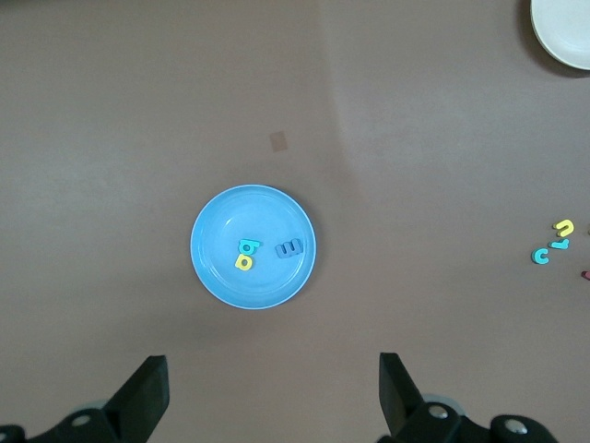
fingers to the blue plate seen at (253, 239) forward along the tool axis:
42 centimetres
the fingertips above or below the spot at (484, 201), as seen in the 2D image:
Below
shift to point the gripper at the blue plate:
Left: 6 centimetres and up: 0 centimetres
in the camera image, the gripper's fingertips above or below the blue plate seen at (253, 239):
Below
